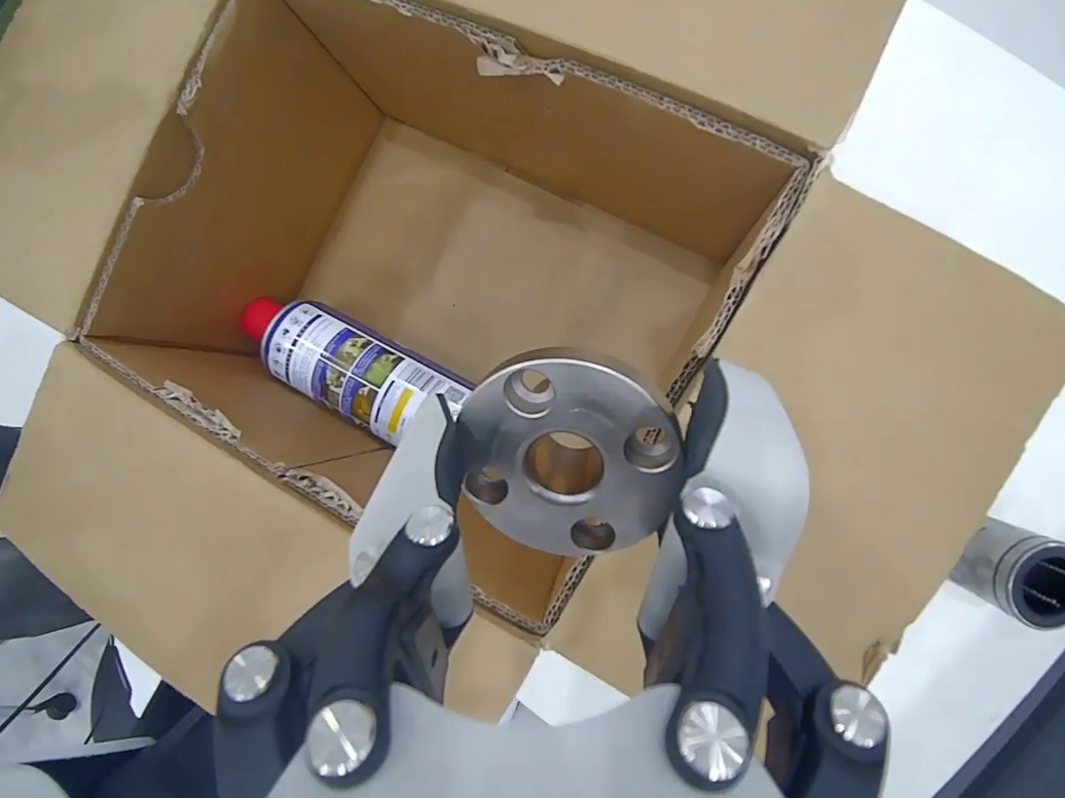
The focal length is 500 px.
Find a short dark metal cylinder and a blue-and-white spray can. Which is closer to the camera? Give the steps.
Short dark metal cylinder: pixel (1028, 577), depth ≈ 27.2 cm
Blue-and-white spray can: pixel (360, 365), depth ≈ 32.5 cm
Comparison: 27.2 < 32.5
Closer to the camera: short dark metal cylinder
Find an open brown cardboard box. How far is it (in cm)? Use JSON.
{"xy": [524, 217], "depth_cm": 36.6}
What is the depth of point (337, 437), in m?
0.32
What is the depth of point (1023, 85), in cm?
31.1
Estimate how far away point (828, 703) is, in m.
0.06
